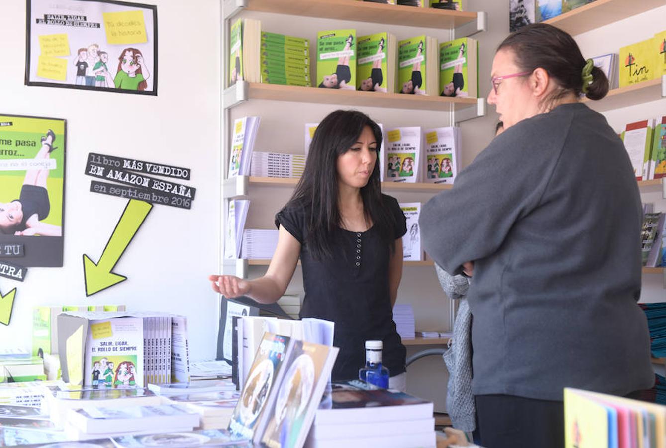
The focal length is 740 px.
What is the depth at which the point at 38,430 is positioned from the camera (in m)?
1.55

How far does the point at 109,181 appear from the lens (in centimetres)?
318

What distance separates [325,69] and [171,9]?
74 cm

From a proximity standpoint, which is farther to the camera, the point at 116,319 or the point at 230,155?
the point at 230,155

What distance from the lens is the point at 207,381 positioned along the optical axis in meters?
2.09

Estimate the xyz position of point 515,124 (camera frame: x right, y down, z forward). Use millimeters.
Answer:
(395, -215, 1602)

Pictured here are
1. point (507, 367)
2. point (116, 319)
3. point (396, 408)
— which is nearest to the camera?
point (396, 408)

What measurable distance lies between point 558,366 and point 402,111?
2.39 metres

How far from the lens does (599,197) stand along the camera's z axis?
4.91 ft

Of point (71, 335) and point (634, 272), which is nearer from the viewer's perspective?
point (634, 272)

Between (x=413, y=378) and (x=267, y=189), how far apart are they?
3.86 feet

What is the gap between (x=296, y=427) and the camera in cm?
123

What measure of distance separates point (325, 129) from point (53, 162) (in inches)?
50.5

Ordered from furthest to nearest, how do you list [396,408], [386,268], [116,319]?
[386,268], [116,319], [396,408]

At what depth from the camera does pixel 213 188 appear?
11.0 feet

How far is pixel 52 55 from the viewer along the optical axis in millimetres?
3117

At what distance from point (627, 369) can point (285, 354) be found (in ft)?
2.29

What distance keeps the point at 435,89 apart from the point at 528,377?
231 cm

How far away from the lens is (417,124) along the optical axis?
373 centimetres

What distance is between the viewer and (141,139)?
128 inches

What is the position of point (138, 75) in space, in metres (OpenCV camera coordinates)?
(-0.86, -0.65, 3.25)

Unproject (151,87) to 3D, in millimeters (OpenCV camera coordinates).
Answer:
(-804, -603, 3270)
